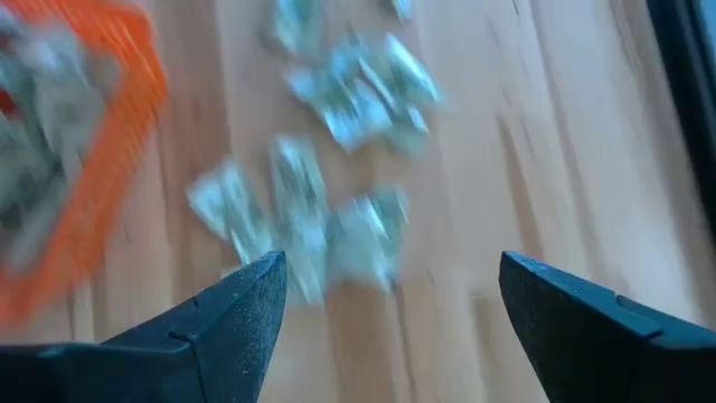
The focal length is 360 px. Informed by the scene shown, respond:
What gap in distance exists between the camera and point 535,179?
0.816ft

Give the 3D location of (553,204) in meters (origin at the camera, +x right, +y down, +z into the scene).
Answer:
(0.130, 0.001, 0.248)

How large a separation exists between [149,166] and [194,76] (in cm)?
6.3

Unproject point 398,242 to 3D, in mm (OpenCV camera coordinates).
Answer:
(22, 25, 232)

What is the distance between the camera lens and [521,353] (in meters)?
0.23

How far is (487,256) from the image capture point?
238 mm

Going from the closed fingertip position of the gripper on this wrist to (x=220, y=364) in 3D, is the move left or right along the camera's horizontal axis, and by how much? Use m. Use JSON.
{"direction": "left", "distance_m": 0.037}

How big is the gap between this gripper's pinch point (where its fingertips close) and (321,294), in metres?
0.12

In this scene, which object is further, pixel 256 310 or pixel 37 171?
pixel 37 171

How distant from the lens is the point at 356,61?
23.9 centimetres

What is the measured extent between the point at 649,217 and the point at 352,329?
0.22 metres

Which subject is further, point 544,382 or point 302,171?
point 302,171

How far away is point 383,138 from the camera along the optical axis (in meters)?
0.24

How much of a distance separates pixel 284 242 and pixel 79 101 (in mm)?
130

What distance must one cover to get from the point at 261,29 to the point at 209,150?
0.09 metres

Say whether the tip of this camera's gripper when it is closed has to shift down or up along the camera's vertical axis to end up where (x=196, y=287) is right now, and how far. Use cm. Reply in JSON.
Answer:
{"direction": "down", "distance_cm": 3.2}

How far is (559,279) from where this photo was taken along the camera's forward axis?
0.277 ft

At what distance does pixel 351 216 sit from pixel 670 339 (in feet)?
0.58

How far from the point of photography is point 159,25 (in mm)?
232

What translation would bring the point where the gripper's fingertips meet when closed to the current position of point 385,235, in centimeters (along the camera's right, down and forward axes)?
(0.3, 0.2, 11.8)

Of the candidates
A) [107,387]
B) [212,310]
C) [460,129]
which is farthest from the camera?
[460,129]

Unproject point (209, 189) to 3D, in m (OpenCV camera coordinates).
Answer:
(-0.092, -0.008, 0.215)

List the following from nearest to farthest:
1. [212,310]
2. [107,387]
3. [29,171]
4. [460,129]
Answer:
1. [107,387]
2. [212,310]
3. [29,171]
4. [460,129]

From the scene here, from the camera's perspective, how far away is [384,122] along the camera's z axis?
0.22 m

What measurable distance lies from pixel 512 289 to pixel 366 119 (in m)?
0.15

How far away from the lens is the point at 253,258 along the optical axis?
21.6 centimetres

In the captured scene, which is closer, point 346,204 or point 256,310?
point 256,310
